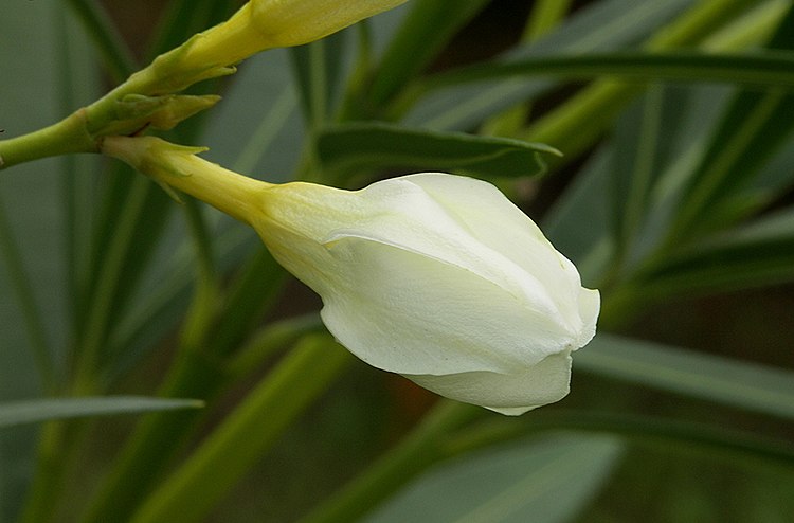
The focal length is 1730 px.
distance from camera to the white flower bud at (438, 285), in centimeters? 14.8 cm
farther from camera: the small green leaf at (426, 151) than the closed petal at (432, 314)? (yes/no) yes
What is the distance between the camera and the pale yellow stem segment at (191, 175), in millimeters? 161 mm
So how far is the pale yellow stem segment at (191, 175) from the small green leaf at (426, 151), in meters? 0.039 m
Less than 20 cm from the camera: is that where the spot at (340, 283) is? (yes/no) yes
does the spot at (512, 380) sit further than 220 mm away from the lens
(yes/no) no
